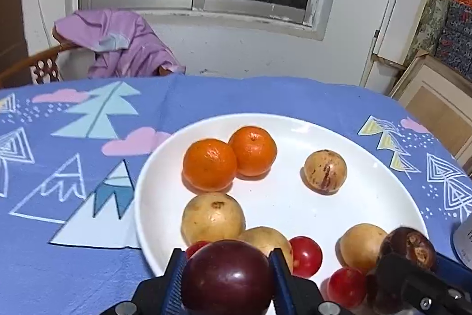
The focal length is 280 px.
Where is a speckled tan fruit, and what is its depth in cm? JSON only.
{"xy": [325, 171], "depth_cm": 25.2}
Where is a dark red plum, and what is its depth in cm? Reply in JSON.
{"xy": [228, 287], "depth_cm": 9.6}
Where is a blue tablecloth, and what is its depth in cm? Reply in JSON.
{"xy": [17, 289], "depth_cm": 15.9}
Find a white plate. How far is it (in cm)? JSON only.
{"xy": [276, 202], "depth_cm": 25.4}
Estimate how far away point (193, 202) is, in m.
0.193
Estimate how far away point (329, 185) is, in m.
0.255
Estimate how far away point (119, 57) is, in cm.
80.1
